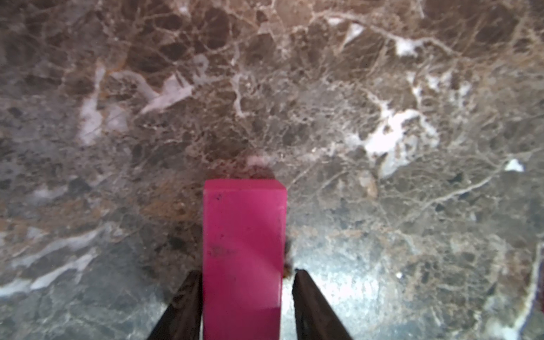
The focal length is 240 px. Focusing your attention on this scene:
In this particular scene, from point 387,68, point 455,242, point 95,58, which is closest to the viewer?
point 95,58

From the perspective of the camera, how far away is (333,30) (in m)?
0.091

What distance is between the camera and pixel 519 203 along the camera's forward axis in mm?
125

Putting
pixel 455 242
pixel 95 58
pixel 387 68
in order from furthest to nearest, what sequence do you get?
1. pixel 455 242
2. pixel 387 68
3. pixel 95 58

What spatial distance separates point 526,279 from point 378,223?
0.086 m

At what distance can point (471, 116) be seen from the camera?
11.1 cm

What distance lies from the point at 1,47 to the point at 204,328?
4.52 inches

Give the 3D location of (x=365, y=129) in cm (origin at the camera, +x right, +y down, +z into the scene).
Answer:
(3.8, -1.6, 10.1)

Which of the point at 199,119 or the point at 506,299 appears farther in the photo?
the point at 506,299

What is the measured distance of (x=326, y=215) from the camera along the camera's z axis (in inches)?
4.13

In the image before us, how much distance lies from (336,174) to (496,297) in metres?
0.103

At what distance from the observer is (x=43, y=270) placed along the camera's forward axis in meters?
0.084

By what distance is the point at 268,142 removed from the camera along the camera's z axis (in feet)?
0.307

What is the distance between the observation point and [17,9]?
0.218ft

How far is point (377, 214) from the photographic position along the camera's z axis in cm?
11.0

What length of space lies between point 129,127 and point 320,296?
86 millimetres

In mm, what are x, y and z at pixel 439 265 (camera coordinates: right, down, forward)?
(76, 41, 122)

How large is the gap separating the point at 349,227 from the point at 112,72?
110mm

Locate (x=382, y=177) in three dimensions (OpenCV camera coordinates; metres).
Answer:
(0.047, 0.002, 0.107)

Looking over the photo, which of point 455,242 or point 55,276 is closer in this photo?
point 55,276

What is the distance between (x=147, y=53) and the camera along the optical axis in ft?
0.256

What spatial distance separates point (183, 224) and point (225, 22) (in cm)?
7.4

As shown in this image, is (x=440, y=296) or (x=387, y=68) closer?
(x=387, y=68)
